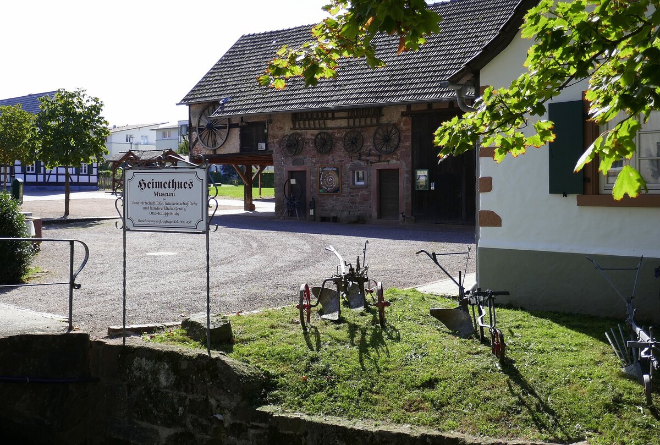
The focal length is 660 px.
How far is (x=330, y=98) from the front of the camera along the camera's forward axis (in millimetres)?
23672

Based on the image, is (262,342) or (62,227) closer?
(262,342)

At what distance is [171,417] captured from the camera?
19.0 feet

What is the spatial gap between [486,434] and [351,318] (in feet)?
9.52

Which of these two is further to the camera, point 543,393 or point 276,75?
point 276,75

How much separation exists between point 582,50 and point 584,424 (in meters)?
2.50

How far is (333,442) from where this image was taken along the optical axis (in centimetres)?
482

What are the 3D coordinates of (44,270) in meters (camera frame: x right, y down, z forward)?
(-5.18, 0.88, 12.07)

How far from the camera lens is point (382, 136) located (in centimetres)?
2300

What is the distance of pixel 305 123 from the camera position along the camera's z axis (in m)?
24.8

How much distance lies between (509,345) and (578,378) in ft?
3.18

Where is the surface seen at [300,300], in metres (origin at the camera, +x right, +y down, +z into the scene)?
(-0.30, 0.78, 6.65)

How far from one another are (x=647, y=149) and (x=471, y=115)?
361 cm

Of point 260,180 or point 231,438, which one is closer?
point 231,438

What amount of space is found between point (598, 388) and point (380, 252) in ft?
31.3

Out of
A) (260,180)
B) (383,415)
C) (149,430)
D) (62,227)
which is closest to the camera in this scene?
(383,415)

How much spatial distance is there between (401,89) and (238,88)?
839cm

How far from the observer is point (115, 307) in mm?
8375

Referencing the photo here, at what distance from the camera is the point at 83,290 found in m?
9.75

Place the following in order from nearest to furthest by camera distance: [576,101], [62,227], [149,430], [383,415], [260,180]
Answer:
[383,415], [149,430], [576,101], [62,227], [260,180]

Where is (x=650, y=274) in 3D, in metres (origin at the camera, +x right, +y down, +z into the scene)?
(3.57, 0.58, 7.39)

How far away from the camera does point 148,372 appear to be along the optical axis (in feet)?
19.4

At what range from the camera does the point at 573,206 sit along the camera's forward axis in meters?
7.94
